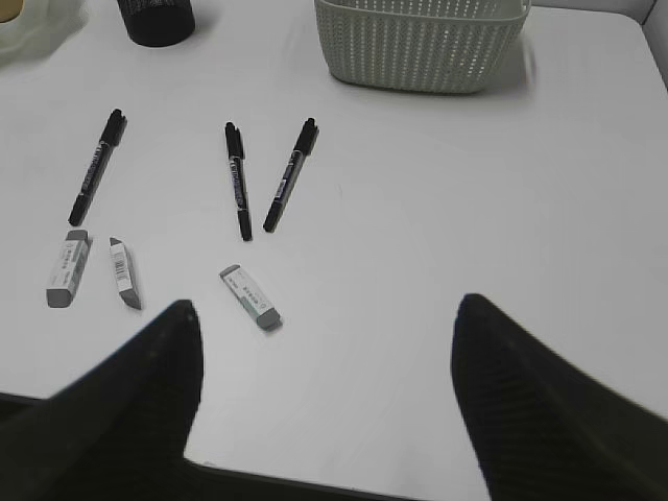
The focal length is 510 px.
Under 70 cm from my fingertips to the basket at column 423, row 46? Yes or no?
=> Yes.
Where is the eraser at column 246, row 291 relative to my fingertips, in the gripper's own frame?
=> 5.7 cm to the left, 11.8 cm down and 21.9 cm forward.
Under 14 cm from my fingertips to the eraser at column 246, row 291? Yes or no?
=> No.
